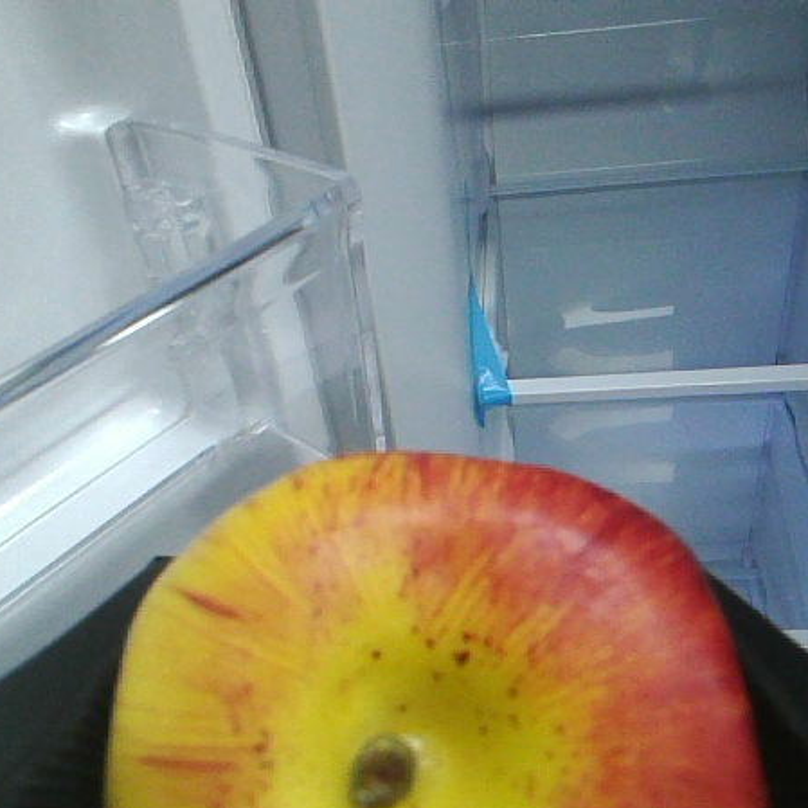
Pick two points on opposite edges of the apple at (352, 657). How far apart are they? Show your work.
True size ≈ 5.8 cm
Endpoints: (123, 657), (735, 657)
Apparent size = 735 − 123 = 612 px
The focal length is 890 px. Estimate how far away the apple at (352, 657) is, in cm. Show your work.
Depth = focal length × true size ÷ apparent size = 890 × 5.8 ÷ 612 = 8.4 cm
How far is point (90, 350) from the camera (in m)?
0.171
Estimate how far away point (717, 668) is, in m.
0.084
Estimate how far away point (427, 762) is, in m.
0.082
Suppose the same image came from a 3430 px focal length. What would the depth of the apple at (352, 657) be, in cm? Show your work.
Depth = focal length × true size ÷ apparent size = 3430 × 5.8 ÷ 612 = 32.5 cm
